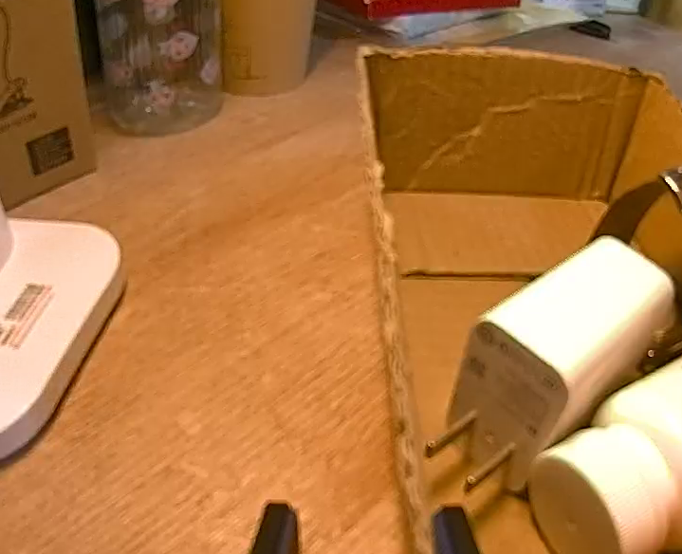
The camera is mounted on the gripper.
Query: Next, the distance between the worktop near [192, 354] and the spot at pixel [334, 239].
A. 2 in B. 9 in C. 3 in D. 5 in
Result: C.
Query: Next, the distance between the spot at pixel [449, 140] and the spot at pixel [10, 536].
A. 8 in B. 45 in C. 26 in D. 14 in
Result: A.
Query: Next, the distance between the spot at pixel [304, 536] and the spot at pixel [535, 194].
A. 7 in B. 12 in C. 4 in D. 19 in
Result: A.
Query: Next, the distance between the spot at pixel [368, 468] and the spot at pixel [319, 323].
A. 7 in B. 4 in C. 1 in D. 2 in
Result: D.
